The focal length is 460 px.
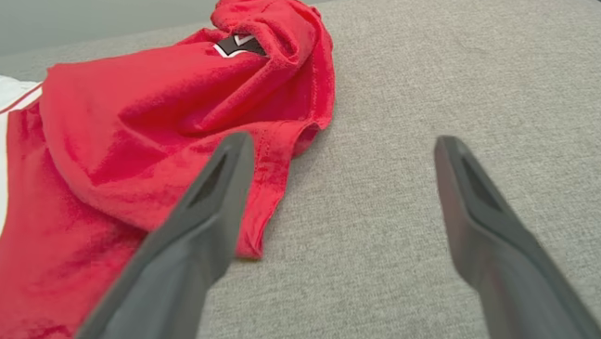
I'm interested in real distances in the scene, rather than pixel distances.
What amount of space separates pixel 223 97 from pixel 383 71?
115 millimetres

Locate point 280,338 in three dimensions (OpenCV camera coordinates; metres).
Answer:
(-0.007, 0.066, 0.191)

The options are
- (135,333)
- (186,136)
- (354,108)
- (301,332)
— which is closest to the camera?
(135,333)

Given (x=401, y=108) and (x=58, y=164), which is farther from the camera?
(x=401, y=108)

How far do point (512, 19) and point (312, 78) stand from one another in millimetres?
195

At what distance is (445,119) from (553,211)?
7.9cm

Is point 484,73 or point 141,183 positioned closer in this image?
point 141,183

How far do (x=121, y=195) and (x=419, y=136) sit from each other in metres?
0.16

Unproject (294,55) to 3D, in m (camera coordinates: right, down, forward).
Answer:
(-0.003, -0.064, 0.250)

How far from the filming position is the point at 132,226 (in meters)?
0.22

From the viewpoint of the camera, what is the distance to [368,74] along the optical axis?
30.5cm

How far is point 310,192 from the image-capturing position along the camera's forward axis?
0.778 ft

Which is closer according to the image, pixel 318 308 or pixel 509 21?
pixel 318 308

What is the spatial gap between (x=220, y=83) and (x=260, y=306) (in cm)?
12.0

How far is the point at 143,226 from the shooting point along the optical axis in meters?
0.21

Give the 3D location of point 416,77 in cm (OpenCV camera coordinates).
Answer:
(7.8, -6.1, 29.5)

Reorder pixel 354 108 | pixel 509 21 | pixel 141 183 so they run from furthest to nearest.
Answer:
pixel 509 21 → pixel 354 108 → pixel 141 183

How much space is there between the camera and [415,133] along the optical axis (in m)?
0.26

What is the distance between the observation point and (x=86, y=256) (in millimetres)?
210

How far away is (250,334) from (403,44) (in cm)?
23.2

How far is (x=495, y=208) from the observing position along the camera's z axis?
0.08 m

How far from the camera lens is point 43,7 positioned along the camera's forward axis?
55.0cm

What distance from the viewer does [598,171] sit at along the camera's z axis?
0.741 ft
